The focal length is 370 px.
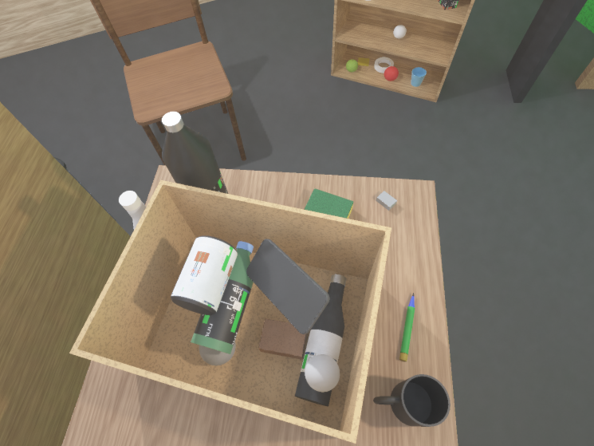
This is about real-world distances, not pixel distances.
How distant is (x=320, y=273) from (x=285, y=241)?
122 mm

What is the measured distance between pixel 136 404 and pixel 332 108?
6.146ft

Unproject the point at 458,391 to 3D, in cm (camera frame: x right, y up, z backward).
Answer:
(62.0, -64.5, -143.6)

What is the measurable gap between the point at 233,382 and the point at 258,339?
89 millimetres

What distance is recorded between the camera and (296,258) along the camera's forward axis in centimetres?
77.0

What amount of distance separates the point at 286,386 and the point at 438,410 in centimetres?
25.8

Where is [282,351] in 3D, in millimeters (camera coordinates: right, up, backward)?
(-26, -233, -672)

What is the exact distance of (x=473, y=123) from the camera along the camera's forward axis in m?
2.073

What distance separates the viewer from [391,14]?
208.6 centimetres

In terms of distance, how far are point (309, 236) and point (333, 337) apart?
18.3cm

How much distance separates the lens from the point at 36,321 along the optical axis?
955 millimetres

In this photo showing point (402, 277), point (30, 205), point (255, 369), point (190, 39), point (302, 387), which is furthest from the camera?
point (190, 39)

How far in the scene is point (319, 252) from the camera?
0.715m

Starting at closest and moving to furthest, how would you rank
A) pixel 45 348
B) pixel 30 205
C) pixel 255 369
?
pixel 255 369 → pixel 30 205 → pixel 45 348

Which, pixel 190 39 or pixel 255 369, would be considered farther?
pixel 190 39

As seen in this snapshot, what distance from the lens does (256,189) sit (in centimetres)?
89.1

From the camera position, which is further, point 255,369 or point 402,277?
point 402,277

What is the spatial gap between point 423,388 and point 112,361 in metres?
0.515

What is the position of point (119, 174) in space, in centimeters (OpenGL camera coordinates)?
(-97.4, 26.6, -200.6)

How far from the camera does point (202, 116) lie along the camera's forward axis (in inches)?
86.16

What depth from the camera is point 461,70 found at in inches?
89.64

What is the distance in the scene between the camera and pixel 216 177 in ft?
2.310

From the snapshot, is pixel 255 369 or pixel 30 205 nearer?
pixel 255 369
